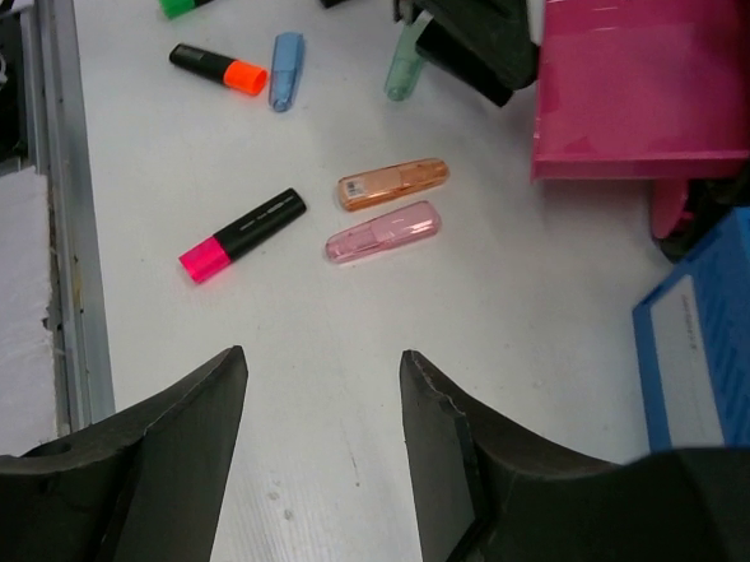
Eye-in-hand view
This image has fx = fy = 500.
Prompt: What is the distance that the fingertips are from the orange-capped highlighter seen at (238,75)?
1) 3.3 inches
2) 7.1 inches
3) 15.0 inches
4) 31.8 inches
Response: 3

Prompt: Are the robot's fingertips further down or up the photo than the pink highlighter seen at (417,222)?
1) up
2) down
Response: 2

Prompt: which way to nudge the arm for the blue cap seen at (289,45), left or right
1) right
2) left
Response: 2

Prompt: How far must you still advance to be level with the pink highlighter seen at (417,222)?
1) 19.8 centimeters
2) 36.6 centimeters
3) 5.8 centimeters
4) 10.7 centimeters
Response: 1

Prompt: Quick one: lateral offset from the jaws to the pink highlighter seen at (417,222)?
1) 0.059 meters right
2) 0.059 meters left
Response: 1

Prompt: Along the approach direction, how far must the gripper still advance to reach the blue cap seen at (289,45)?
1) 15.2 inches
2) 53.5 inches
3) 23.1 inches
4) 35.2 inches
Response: 1

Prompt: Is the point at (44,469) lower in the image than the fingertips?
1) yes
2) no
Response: 1

